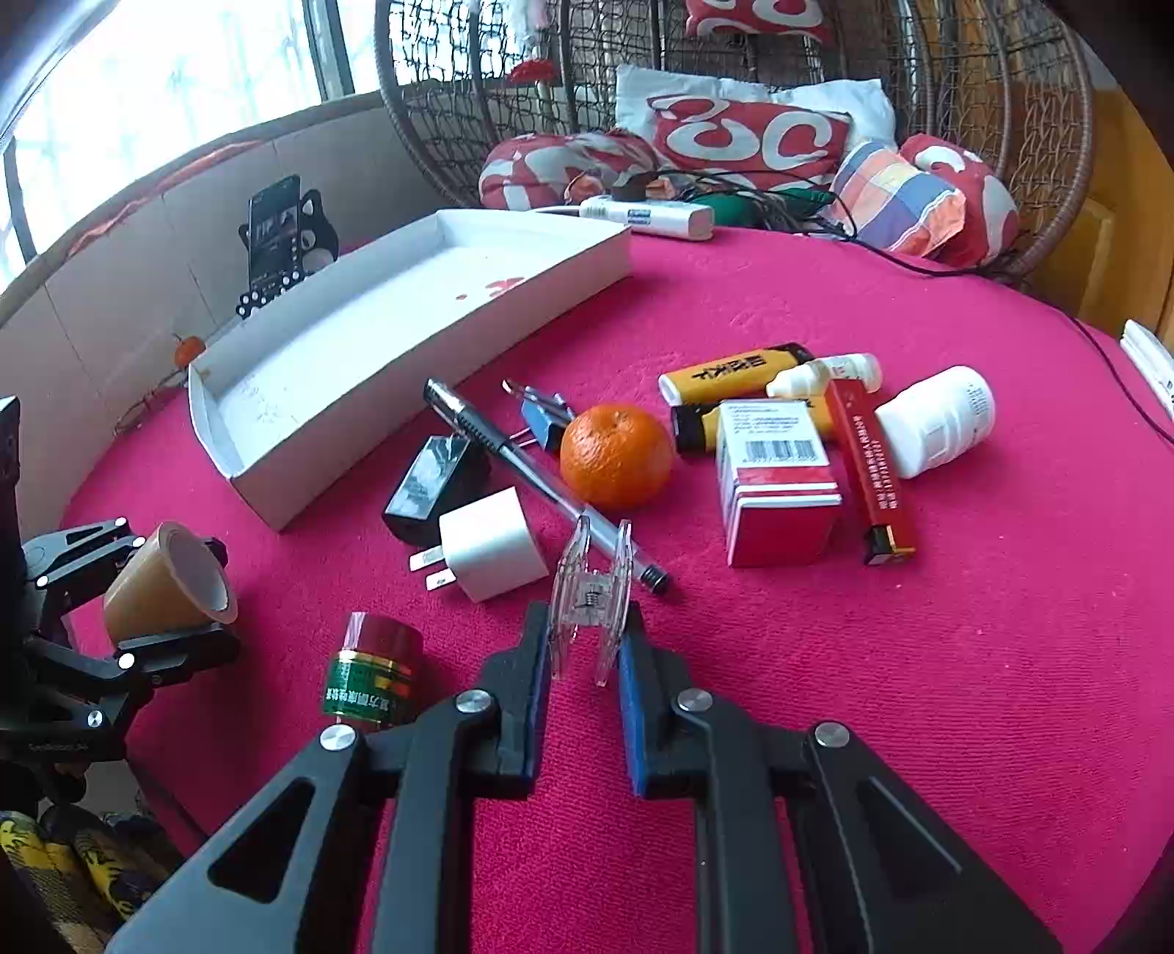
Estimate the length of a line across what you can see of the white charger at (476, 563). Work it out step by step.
True size ≈ 3.2 cm
Opposite edges: (455, 510), (490, 597)
Size in pixels = sqrt((490 - 455)^2 + (597 - 510)^2) = 94 px
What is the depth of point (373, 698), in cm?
11.1
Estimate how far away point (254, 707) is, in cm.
13.2
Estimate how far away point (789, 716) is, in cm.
11.1
